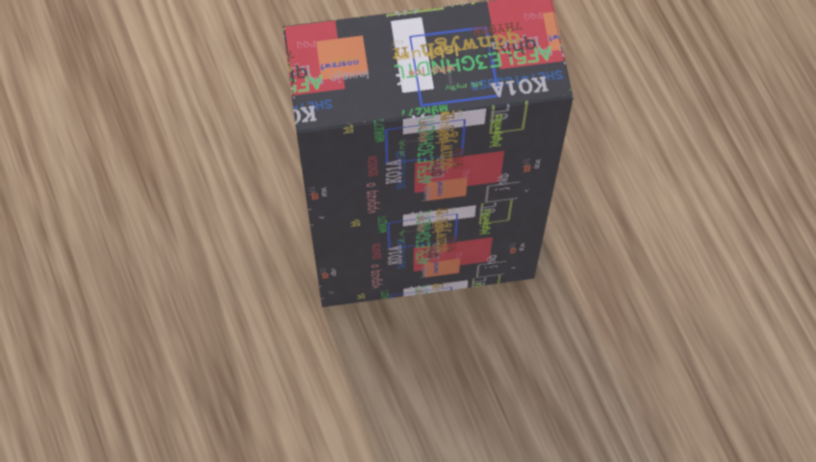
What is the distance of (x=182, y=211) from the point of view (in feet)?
2.18

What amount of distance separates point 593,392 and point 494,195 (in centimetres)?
11.5

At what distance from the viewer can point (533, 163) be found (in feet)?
1.78

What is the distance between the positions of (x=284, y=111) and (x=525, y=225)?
0.15 metres

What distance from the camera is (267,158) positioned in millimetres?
676

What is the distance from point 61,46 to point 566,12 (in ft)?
0.78

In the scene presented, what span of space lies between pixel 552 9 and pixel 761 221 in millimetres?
198

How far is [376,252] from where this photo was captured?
60.0 cm

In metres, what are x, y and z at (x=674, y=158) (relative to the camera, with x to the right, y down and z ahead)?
(0.120, -0.033, 0.677)

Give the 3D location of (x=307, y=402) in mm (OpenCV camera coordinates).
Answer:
(-42, 72, 631)

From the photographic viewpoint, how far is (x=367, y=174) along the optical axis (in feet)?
1.75

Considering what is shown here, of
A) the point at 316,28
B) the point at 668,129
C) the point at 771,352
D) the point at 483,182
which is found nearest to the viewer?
the point at 316,28

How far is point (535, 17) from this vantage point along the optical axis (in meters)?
0.51

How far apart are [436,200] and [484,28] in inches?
3.08

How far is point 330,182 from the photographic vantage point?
534mm

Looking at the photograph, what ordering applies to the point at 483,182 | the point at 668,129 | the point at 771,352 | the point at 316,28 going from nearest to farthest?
the point at 316,28 → the point at 483,182 → the point at 771,352 → the point at 668,129

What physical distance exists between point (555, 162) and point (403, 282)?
114mm

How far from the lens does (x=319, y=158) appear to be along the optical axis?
51.5cm

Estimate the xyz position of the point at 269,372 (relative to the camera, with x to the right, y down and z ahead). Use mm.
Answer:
(-58, 60, 636)

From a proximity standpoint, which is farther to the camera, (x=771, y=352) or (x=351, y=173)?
(x=771, y=352)

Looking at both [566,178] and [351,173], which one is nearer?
[351,173]

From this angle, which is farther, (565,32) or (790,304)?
(565,32)

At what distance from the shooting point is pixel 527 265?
636mm
